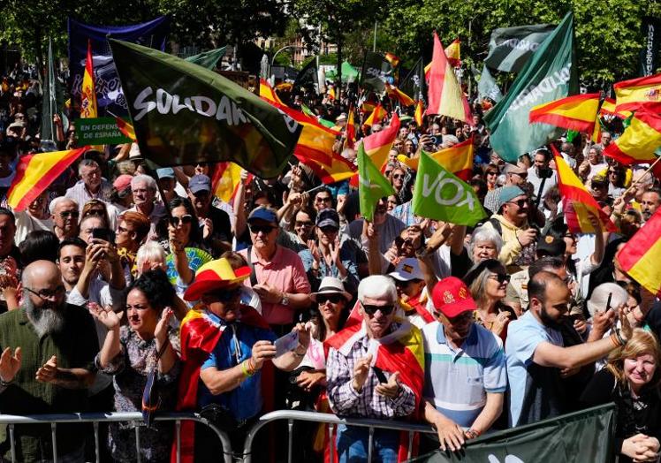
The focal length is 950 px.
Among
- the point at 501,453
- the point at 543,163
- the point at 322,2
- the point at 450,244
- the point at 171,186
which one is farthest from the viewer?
the point at 322,2

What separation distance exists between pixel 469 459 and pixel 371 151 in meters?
4.69

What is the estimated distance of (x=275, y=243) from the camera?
7035 mm

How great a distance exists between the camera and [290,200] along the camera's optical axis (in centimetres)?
868

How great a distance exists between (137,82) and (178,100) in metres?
0.27

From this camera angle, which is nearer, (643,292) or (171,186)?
(643,292)

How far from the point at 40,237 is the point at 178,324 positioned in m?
1.54

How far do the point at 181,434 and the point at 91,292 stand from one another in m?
1.64

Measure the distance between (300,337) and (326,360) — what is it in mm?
463

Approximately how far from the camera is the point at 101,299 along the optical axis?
20.6 feet

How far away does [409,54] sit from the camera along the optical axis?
143ft

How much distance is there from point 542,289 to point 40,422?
2.79 meters

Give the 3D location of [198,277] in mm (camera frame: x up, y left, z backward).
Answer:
(-254, 722, -5172)

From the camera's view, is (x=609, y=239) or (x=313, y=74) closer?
(x=609, y=239)

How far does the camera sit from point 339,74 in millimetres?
37938

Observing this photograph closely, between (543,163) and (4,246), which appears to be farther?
(543,163)

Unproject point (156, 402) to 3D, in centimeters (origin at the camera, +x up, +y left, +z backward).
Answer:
(-88, 89, -487)

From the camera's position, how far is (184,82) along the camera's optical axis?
582 centimetres

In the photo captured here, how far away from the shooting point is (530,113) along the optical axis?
9.53 metres

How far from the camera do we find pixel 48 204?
8.55 meters

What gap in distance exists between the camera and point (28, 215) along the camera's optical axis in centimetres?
802

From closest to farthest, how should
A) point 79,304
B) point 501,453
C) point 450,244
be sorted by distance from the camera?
point 501,453 → point 79,304 → point 450,244

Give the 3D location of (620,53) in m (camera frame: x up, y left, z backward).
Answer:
(6.97, -11.37, -37.03)
